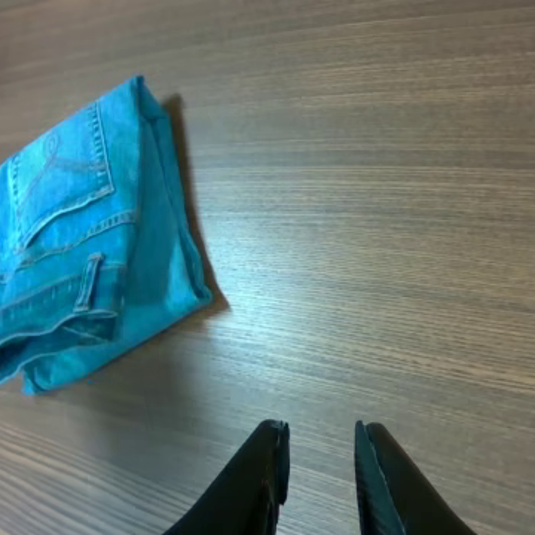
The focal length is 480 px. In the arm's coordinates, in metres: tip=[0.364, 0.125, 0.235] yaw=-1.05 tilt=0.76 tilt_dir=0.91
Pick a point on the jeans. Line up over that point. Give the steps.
Jeans: pixel (80, 237)
Spot straight below the gripper: (450, 412)
Error right in the picture ≈ -0.291 m
Error up in the picture ≈ 0.138 m
Picture right, in the arm's axes = (cos(yaw), sin(yaw)) = (cos(-1.05), sin(-1.05)) = (0.498, -0.867)
Picture up, in the arm's axes = (-sin(yaw), cos(yaw)) = (0.867, 0.498)
Move = error right × picture right + error up × picture up = -0.291 × (0.498, -0.867) + 0.138 × (0.867, 0.498) = (-0.025, 0.321) m
Goal = tip + move = (0.364, 0.125) + (-0.025, 0.321) = (0.339, 0.446) m
Distance to move = √((-0.025)² + 0.321²) = 0.322 m
Already lined up (within 0.02 m)? 0.322 ≥ 0.02, so no
